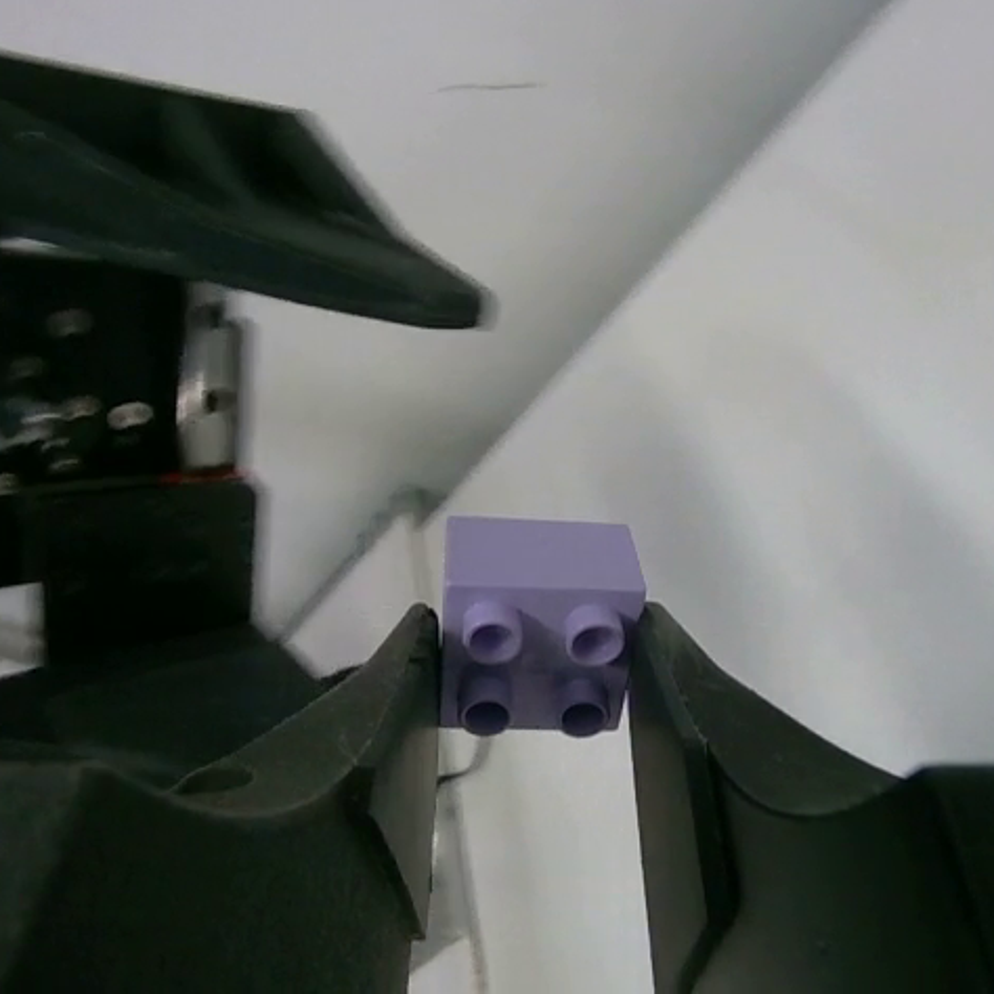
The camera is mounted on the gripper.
**I'm about to grab the lilac lego. How wide is it?**
approximately 3.0 cm

**how far away is the lilac lego from the camera in this shot**
approximately 13.3 cm

